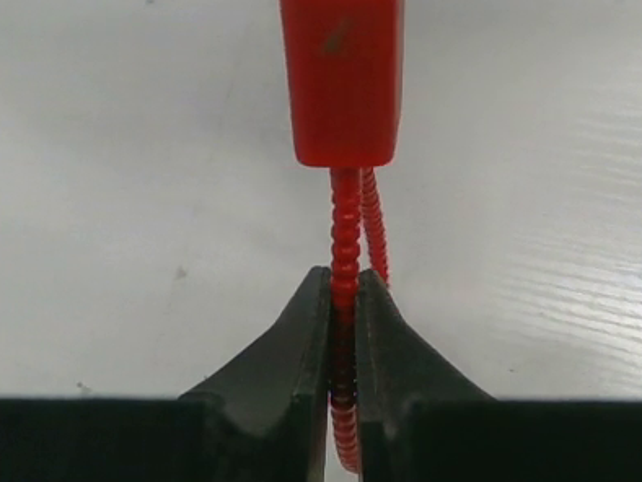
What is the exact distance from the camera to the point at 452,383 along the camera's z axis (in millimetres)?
84

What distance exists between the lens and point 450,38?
23.3cm

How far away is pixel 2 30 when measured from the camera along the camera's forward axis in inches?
12.62

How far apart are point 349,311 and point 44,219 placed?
0.209m

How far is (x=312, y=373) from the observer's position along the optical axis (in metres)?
0.088

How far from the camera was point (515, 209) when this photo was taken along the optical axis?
0.698ft

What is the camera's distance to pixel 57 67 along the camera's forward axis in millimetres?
302

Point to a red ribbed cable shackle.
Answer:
(351, 243)

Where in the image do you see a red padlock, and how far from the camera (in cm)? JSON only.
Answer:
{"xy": [341, 46], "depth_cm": 8.9}

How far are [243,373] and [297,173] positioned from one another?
0.537 feet

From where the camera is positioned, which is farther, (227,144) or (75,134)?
(75,134)

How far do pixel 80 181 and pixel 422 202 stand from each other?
154mm

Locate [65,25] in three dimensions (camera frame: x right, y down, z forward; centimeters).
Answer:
(-12.3, -10.4, 30.5)

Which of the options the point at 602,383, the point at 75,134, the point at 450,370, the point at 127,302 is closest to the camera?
the point at 450,370

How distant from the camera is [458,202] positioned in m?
0.220

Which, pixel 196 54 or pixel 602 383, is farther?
pixel 196 54

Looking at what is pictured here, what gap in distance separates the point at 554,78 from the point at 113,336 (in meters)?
0.196

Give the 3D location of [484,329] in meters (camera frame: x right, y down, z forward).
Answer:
(0.054, 0.029, 0.209)

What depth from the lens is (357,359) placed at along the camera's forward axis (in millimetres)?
94
